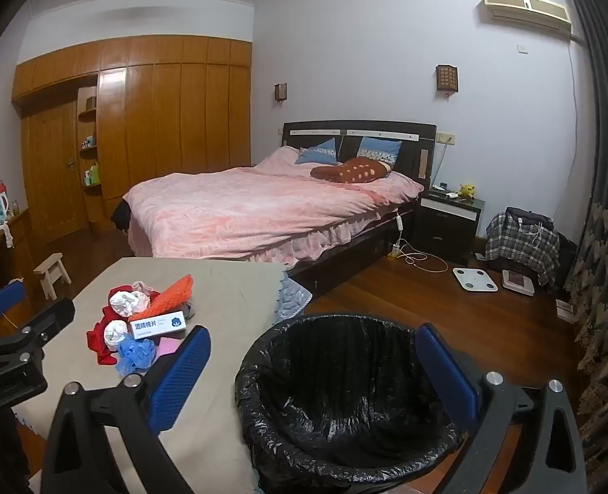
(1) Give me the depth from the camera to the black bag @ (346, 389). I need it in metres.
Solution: 0.44 m
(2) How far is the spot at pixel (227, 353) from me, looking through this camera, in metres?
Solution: 0.39 m
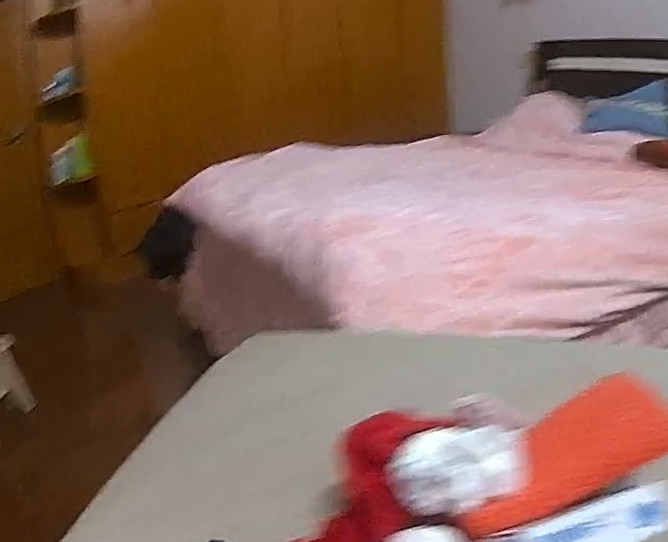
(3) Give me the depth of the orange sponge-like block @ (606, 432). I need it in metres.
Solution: 0.31 m
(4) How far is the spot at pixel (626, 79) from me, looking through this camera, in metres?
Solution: 2.46 m
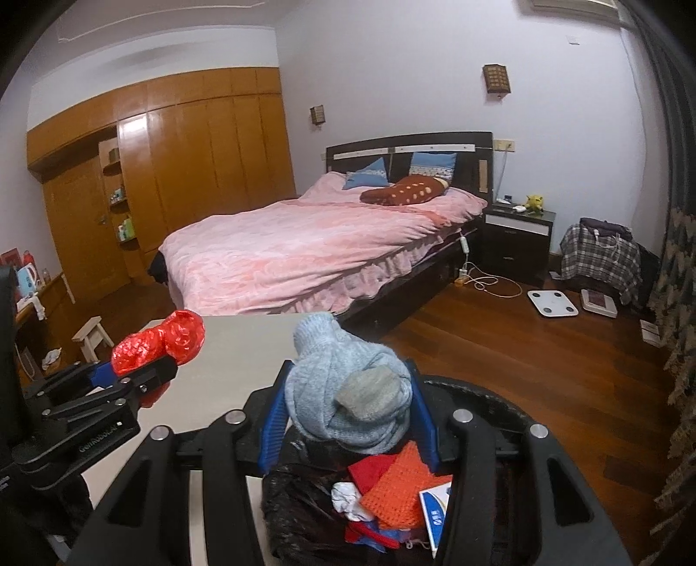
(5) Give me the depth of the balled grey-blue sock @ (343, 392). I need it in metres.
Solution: 0.09 m
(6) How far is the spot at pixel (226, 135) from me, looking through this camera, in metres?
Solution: 2.75 m
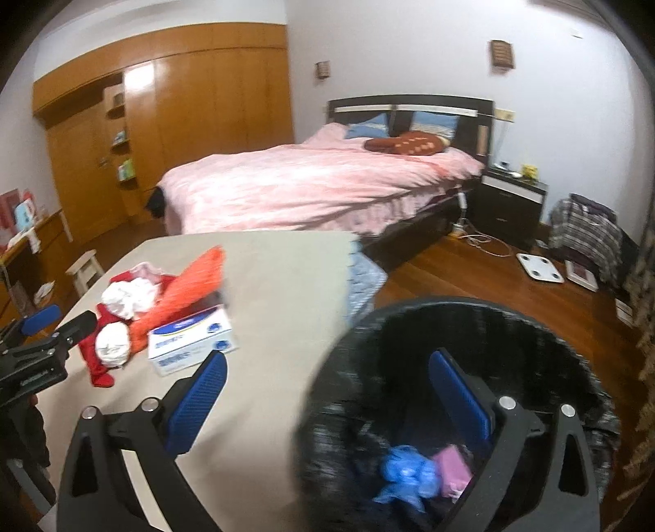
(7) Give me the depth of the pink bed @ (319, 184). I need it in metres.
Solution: 0.86 m
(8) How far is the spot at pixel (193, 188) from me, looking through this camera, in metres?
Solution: 0.78 m
